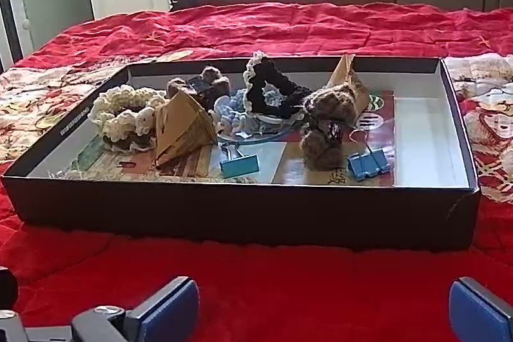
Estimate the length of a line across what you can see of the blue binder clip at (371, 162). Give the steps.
Physical size ~ 2.9 cm
Edge pixels: (347, 171), (387, 158)
Size in the image = sqrt((387 - 347)**2 + (171 - 158)**2) = 42 px
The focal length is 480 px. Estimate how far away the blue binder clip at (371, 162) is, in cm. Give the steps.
Depth = focal length * physical size / size in the image = 480 * 2.9 / 42 = 33.1 cm
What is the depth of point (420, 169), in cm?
33.8
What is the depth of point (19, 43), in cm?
176.8
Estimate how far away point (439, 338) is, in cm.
21.8
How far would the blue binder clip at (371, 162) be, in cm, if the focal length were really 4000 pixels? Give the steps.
Depth = focal length * physical size / size in the image = 4000 * 2.9 / 42 = 276.2 cm
